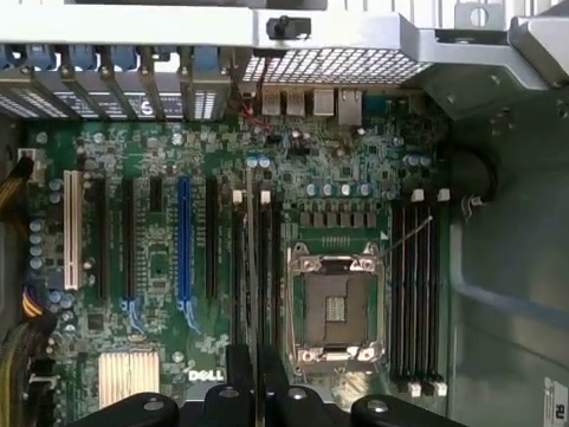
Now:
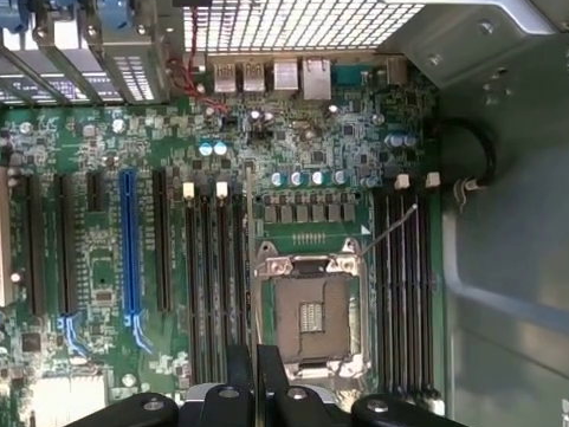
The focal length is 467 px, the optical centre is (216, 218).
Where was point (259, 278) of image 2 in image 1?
[292, 274]
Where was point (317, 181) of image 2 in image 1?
[345, 192]
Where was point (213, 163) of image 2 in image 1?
[257, 174]
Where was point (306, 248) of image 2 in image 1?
[334, 250]
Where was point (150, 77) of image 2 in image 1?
[217, 103]
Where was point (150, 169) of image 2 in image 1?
[204, 177]
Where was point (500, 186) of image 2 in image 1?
[501, 203]
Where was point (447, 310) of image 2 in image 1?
[452, 306]
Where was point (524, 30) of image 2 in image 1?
[524, 85]
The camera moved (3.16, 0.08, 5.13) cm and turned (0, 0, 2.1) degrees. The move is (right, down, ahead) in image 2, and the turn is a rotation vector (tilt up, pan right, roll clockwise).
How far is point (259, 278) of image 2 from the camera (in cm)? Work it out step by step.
Same point in image 1: (292, 274)
Lens distortion: small
Without the rotation = (292, 274) rotated by (0, 0, -2.1) degrees = (294, 271)
Disparity in x = 294 − 259 = 35 px
Pixels from centre = 294 − 216 = 78 px
Depth = (focal length × move right − pixels from centre × move ahead) ÷ disparity = (467 × 3.16 − 78 × 5.13) ÷ 35 = (1475.72 − 400.14) ÷ 35 = 1075.58 ÷ 35 = 30.7 cm
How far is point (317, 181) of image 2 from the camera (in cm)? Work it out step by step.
Same point in image 1: (345, 192)
Lens distortion: small
Without the rotation = (345, 192) rotated by (0, 0, -2.1) degrees = (344, 187)
Disparity in x = 344 − 317 = 27 px
Pixels from centre = 344 − 216 = 128 px
Depth = (focal length × move right − pixels from centre × move ahead) ÷ disparity = (467 × 3.16 − 128 × 5.13) ÷ 27 = (1475.72 − 656.64) ÷ 27 = 819.08 ÷ 27 = 30.3 cm
